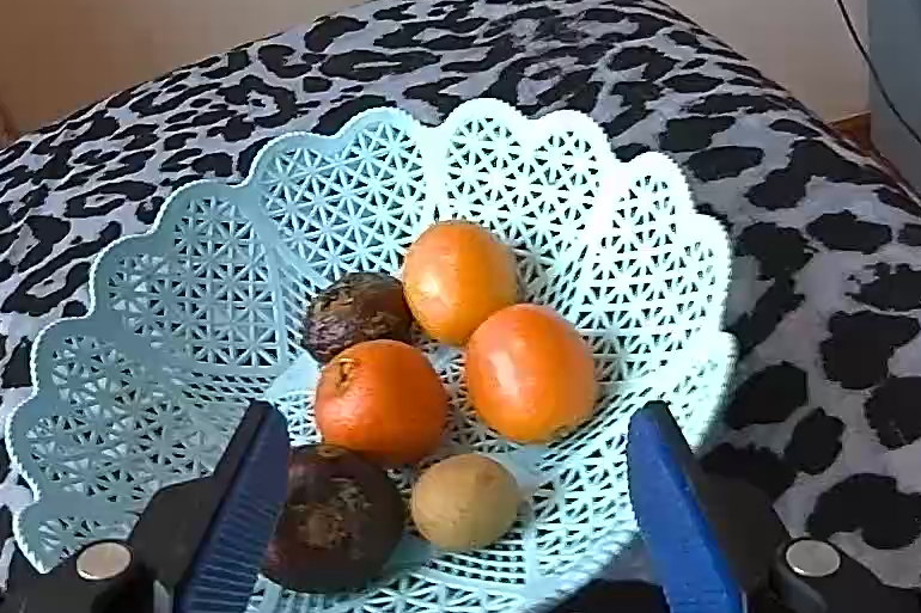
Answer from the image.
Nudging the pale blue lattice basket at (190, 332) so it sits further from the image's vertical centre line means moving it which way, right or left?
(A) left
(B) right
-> A
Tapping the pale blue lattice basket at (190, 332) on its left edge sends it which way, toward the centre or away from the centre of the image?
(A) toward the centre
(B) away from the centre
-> A
